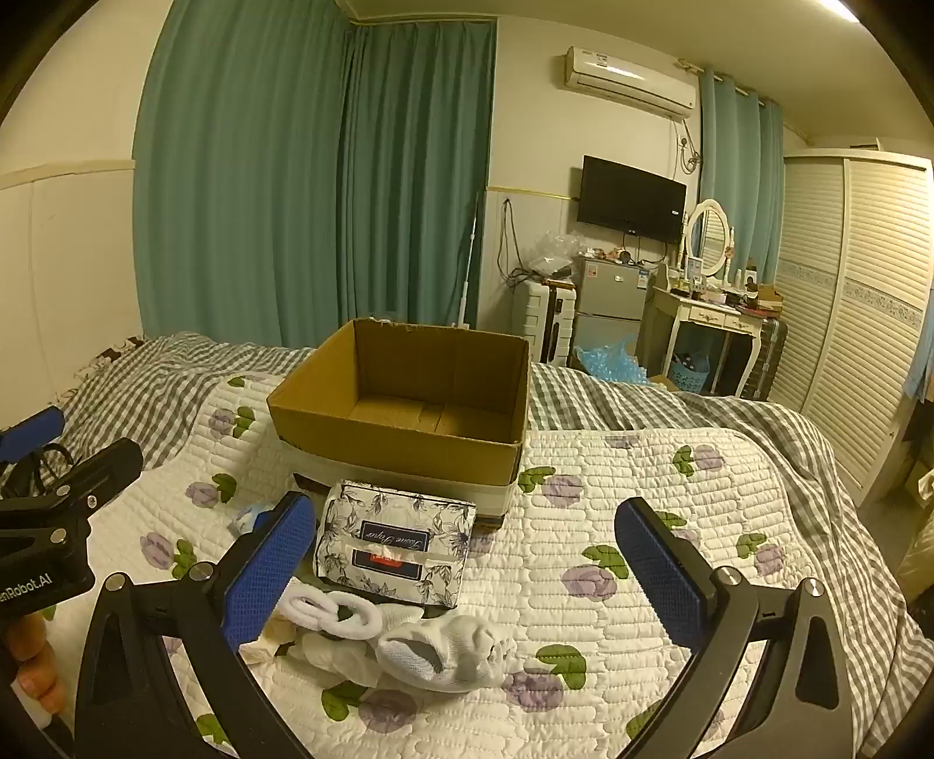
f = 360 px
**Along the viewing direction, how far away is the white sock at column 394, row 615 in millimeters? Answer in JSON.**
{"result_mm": 211}

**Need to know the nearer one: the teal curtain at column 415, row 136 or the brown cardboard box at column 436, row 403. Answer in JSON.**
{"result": "brown cardboard box"}

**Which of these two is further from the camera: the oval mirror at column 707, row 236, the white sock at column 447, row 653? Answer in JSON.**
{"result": "oval mirror"}

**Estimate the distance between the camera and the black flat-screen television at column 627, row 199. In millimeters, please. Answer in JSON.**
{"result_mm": 1808}

